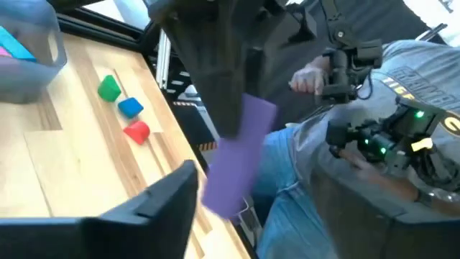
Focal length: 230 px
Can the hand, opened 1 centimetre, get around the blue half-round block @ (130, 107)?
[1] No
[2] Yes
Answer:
1
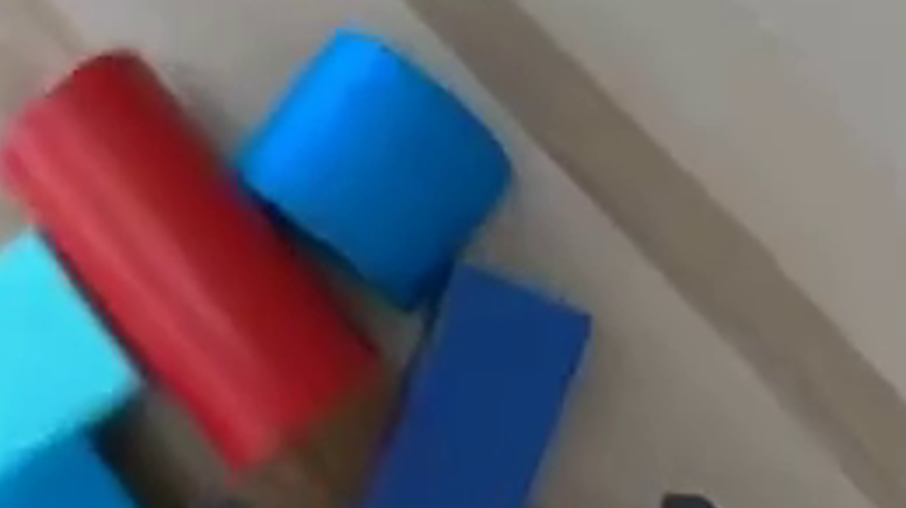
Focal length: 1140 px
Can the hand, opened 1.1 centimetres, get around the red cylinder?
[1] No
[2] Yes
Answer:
1
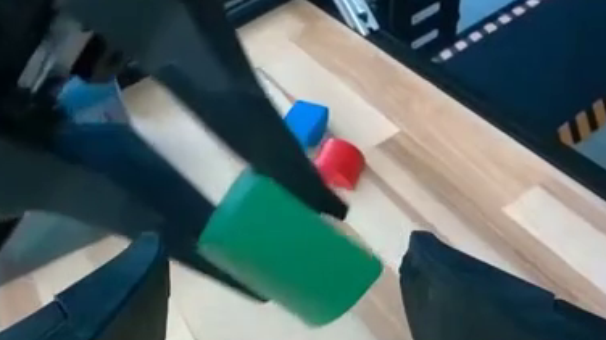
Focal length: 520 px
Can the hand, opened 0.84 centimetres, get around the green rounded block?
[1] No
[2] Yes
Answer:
1
